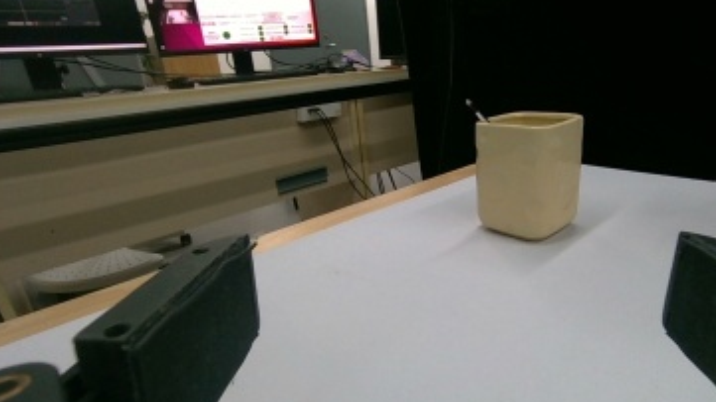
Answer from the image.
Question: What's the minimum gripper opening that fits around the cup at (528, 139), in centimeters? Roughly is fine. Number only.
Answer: 10

